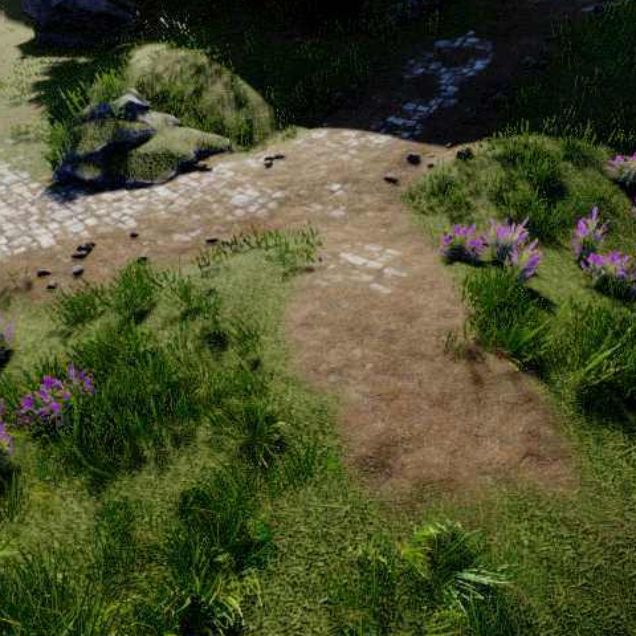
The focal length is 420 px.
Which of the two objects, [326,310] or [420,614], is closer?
[420,614]

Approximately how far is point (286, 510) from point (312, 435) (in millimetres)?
757

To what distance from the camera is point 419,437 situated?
4029 millimetres

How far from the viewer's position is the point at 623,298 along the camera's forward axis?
5911 mm

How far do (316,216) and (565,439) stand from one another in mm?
6133

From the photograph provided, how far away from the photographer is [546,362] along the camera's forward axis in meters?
4.67

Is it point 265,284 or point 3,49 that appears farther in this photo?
point 3,49

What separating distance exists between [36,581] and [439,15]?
55.5 feet

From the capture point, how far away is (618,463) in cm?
382

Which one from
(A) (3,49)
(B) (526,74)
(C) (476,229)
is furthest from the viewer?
(A) (3,49)

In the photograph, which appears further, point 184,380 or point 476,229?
point 476,229

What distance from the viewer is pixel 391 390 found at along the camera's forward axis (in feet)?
14.6

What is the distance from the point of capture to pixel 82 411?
14.3ft

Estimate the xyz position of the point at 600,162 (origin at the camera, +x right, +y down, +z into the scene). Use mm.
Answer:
(5372, -2947, 8322)

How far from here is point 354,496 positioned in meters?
3.61

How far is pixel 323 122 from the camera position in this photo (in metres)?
12.2

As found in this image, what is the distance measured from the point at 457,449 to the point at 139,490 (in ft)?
9.56

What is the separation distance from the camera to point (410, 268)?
6.57 meters

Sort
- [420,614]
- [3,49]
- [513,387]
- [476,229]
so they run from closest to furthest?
[420,614] < [513,387] < [476,229] < [3,49]

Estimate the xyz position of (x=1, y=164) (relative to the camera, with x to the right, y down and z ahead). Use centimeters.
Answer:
(-845, -407, 1121)

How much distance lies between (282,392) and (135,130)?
9.42 m

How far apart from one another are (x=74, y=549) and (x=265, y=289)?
3.96 m

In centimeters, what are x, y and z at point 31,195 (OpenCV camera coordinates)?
(-679, -288, 992)
